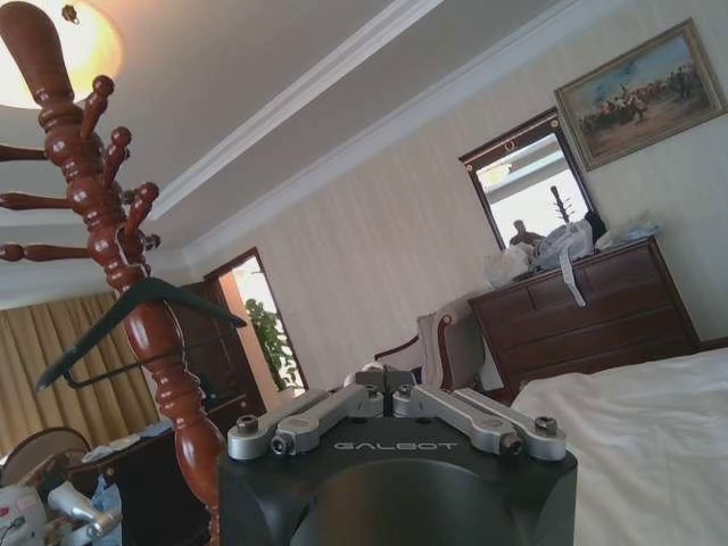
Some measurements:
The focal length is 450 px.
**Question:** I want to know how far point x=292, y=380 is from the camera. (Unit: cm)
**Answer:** Approx. 609.1 cm

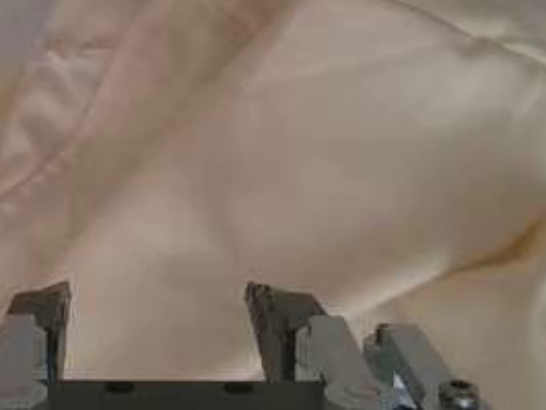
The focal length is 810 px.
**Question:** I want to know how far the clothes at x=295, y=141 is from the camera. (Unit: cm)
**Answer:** Approx. 25.2 cm

